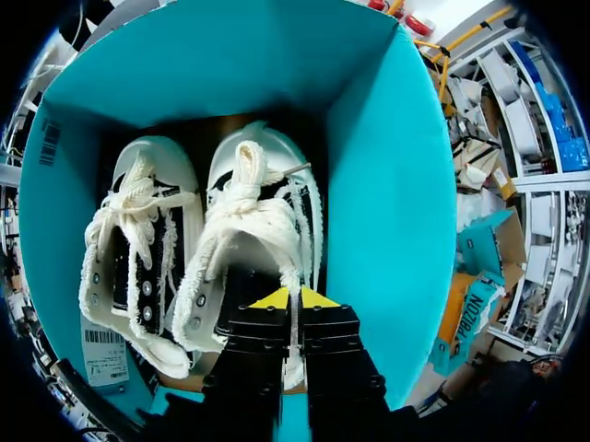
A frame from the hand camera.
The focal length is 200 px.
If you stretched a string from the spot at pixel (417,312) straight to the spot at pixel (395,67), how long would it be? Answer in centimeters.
13.5 cm.
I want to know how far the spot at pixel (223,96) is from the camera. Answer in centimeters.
15.6 cm.
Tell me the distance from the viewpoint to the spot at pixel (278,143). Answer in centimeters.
16.0 cm.
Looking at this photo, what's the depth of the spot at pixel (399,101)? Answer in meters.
0.081 m.
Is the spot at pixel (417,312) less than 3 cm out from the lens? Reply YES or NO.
NO.
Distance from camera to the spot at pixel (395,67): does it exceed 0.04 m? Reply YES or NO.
YES.
